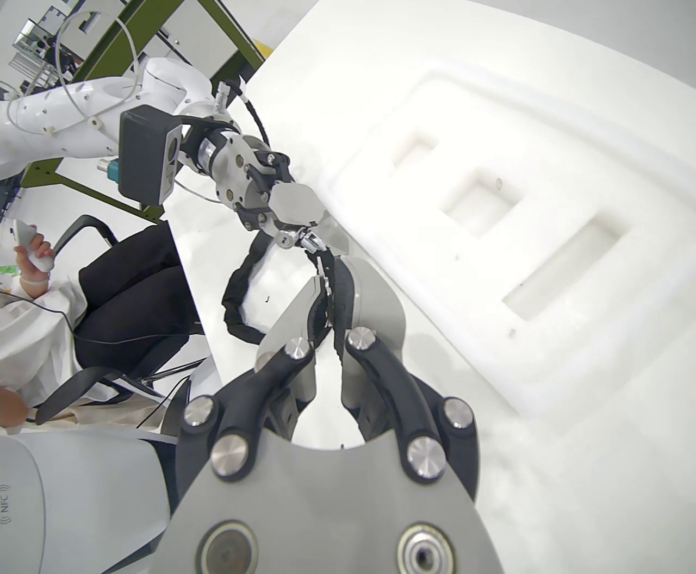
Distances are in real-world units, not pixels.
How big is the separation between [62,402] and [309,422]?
0.65m

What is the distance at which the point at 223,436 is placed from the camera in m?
0.06

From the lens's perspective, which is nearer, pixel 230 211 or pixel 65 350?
pixel 230 211

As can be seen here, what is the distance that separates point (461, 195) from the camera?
23.8 centimetres

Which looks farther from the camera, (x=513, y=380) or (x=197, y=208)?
(x=197, y=208)

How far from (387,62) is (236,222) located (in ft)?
1.09

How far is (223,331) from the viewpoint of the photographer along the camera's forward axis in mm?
391

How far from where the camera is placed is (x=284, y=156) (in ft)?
0.82

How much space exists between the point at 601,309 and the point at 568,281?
0.090 ft

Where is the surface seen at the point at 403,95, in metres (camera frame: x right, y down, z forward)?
(0.072, -0.203, 0.279)

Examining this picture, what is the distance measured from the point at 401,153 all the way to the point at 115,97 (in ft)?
1.02

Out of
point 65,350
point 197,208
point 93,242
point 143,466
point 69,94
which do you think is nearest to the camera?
point 69,94

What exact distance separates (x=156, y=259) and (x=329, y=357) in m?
0.63

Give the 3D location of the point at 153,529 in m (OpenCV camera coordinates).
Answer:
(-0.270, 0.368, 0.344)

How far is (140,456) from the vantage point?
0.39 meters

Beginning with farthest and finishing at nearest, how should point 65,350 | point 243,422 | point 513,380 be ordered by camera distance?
point 65,350
point 513,380
point 243,422

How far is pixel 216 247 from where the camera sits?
44.6 cm

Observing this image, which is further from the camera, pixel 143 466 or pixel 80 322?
pixel 80 322

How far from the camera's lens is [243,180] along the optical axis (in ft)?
0.84

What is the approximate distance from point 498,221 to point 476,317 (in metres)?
0.09

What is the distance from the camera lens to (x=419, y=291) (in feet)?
0.74

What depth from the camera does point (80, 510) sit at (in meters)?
0.27

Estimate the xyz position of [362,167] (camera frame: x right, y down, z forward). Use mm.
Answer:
(26, -123, 286)
